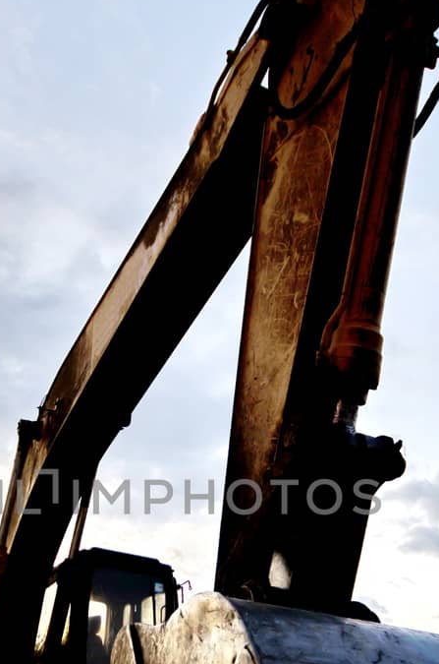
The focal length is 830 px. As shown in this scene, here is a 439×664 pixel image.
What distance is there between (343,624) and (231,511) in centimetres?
84

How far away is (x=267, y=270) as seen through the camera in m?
2.83

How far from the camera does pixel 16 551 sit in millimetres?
5484

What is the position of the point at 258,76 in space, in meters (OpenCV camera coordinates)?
(0.14, -0.96, 3.46)

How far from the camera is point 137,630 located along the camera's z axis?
2.13 meters

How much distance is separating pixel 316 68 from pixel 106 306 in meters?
2.06

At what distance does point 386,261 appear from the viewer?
7.81 ft

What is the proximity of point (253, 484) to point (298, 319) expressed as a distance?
1.69ft

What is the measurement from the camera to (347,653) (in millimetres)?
1550

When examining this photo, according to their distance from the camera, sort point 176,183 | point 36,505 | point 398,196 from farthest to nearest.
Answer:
point 36,505 > point 176,183 > point 398,196

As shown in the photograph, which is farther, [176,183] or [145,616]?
[145,616]

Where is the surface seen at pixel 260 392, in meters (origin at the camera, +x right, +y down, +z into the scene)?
(0.13, 0.19, 2.59)

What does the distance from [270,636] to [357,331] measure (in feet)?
3.17

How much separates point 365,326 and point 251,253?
0.78 meters

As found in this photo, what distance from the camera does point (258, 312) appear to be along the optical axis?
278cm

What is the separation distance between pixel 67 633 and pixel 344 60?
4.46 metres

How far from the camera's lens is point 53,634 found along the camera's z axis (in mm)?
5769

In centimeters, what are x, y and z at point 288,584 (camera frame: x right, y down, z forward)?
(18, 66, 210)

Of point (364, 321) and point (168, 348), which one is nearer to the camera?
point (364, 321)

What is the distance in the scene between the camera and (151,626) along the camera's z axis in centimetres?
201

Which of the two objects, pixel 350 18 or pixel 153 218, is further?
pixel 153 218

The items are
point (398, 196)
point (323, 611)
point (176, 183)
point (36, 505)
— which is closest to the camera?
point (323, 611)

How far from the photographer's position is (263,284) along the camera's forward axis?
2818mm
